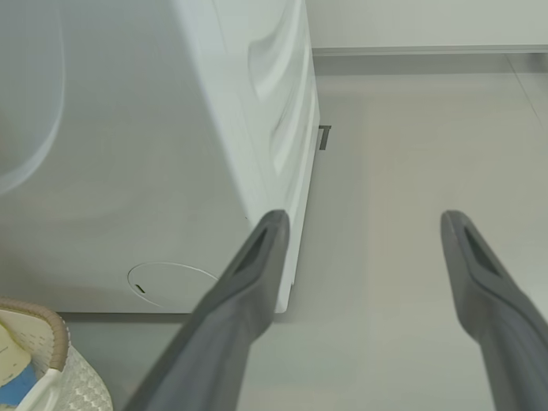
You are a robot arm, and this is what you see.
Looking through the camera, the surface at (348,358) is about 36.7 cm away.
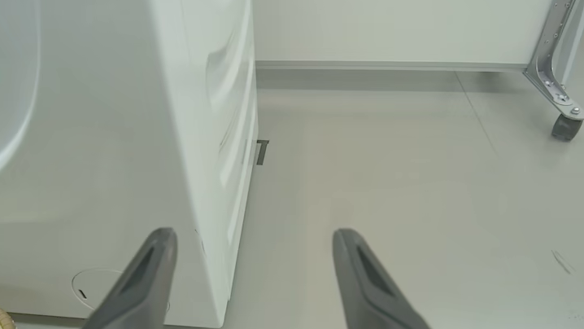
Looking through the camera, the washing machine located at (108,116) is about 23.3 cm away.
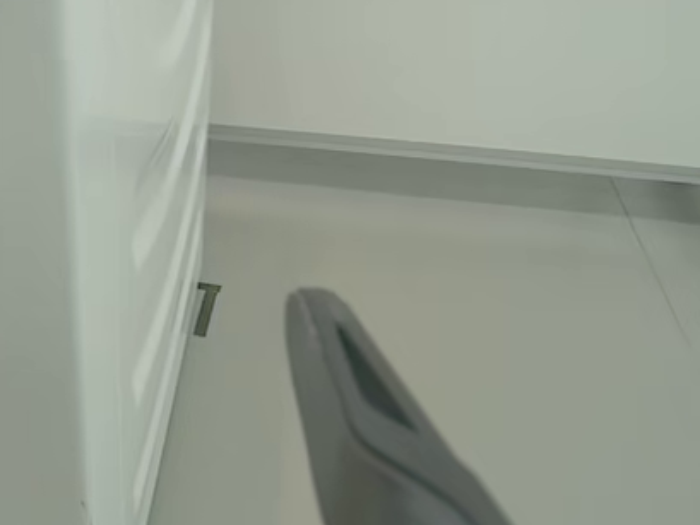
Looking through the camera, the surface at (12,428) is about 27.5 cm away.
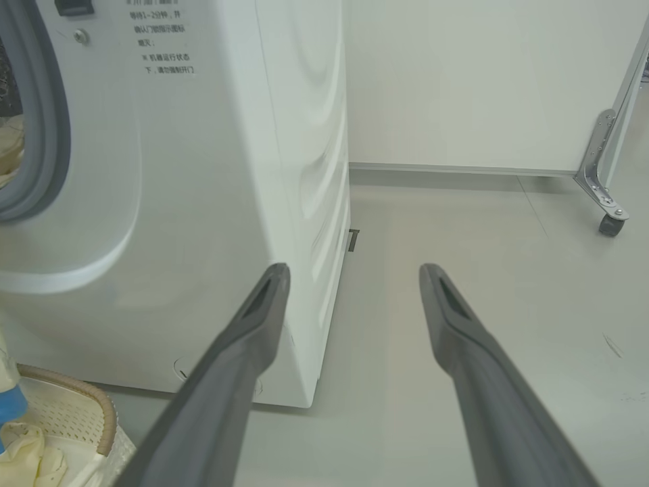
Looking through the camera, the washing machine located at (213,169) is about 19.4 cm away.
